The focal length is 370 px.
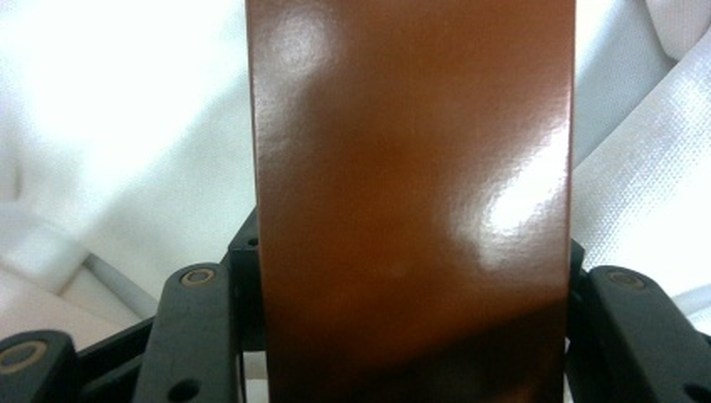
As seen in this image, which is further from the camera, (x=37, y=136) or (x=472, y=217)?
(x=37, y=136)

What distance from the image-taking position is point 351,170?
65mm

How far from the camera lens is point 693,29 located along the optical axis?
0.346 feet

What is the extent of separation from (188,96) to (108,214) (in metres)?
0.055

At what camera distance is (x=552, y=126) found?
63 millimetres

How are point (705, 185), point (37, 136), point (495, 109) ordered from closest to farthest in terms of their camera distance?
point (495, 109) < point (705, 185) < point (37, 136)

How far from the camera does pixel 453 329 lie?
0.224 feet

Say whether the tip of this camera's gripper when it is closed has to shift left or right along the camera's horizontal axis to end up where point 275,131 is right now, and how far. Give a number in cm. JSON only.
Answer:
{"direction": "left", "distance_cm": 2.4}

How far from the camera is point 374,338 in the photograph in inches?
2.72

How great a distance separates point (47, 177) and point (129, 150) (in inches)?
1.22

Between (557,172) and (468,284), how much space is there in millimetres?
25

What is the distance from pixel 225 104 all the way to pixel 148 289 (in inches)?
3.06

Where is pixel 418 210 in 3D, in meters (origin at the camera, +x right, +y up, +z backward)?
(0.011, -0.002, -0.066)

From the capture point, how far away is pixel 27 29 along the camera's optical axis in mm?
107

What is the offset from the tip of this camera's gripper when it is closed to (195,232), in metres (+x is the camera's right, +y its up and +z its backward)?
(-0.070, -0.004, -0.023)

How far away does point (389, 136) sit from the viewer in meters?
0.064

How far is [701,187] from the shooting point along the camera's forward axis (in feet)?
0.290

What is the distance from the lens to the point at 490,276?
0.067 m

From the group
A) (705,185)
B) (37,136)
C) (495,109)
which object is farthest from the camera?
(37,136)

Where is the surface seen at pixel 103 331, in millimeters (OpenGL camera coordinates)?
(-91, -46, -129)

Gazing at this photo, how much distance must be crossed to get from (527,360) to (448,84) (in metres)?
0.053

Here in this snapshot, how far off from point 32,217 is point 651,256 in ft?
0.659

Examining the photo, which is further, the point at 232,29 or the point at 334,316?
the point at 232,29

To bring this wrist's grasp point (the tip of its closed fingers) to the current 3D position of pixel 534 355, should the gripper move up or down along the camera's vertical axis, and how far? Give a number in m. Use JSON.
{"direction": "down", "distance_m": 0.022}

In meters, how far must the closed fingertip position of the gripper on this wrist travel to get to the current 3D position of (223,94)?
0.073

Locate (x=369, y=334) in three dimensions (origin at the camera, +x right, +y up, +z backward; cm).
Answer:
(0.3, -2.5, -6.9)

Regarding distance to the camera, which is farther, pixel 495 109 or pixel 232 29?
pixel 232 29
